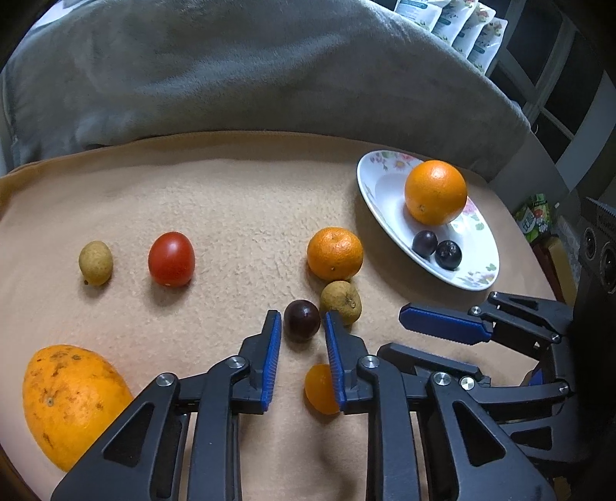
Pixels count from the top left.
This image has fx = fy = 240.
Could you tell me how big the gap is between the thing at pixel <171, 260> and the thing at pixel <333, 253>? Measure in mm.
69
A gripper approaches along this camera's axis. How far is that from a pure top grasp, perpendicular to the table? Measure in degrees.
37
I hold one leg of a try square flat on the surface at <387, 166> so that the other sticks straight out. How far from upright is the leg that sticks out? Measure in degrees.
30
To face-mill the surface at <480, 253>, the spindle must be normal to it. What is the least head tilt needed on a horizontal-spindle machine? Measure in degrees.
54
